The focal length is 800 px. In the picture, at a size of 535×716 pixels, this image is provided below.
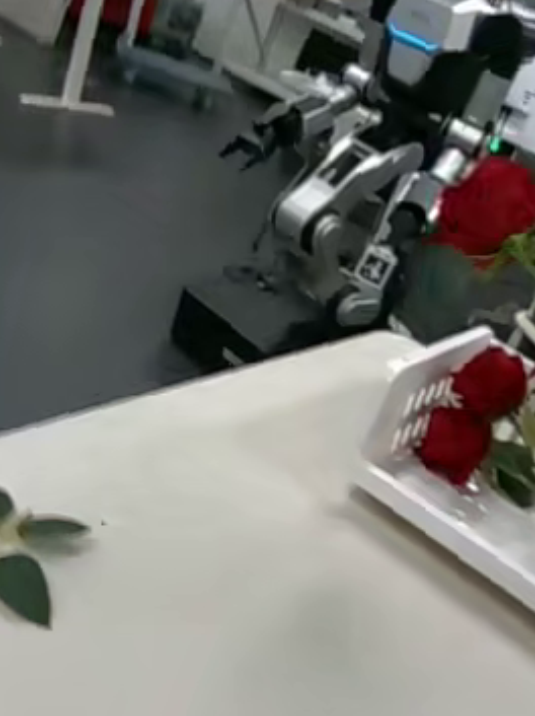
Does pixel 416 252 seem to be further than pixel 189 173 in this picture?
No

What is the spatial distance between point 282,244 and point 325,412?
1514 mm

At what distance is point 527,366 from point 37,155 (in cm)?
339.6

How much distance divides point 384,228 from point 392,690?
5.565 ft

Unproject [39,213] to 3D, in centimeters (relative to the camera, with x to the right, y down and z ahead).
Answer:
(-88.0, -55.7, 318.4)

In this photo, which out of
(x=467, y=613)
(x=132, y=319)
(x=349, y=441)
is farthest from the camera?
(x=132, y=319)

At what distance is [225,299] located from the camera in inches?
100.14

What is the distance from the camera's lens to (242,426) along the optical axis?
0.750 meters

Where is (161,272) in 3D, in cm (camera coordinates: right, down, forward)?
(-39.9, -32.1, 307.7)

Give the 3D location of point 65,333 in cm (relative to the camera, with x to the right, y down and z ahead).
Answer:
(-59.9, -7.1, 243.4)

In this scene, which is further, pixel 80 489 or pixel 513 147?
pixel 513 147

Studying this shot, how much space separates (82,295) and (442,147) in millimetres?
1266

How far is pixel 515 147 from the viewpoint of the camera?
2848 millimetres

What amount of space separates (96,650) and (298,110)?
6.574 ft

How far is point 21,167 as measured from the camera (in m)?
3.566

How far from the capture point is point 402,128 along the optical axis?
2246 millimetres

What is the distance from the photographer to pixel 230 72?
5.687 m

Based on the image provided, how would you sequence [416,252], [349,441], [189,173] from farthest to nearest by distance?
[189,173] > [416,252] > [349,441]

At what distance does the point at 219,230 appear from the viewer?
3728 millimetres

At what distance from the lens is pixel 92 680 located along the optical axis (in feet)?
1.481

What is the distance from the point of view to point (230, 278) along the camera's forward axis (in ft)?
9.013

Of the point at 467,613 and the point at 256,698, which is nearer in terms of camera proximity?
the point at 256,698

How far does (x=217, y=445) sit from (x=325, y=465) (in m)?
0.105
